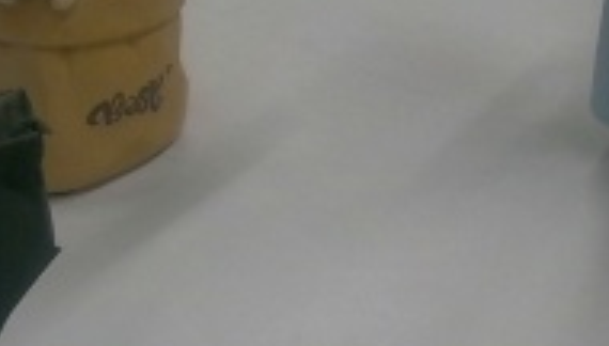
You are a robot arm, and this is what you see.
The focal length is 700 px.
Q: how much further back is the point at (389, 62) compared to the point at (181, 289)
Answer in centimeters.
A: 14.2 centimeters.
Q: What's the distance from my viewpoint to the point at (248, 184)? Answer in centimeters.
A: 27.6 centimeters.
Q: what depth is the point at (415, 213) at
Answer in centimeters.
A: 27.2 centimeters.
Q: Given the point at (81, 107) and the point at (498, 107), return the one farther from the camera.
A: The point at (498, 107).
Q: How far into the scene is the point at (562, 155), counting from the camera? Answer in centimeters.
A: 31.6 centimeters.
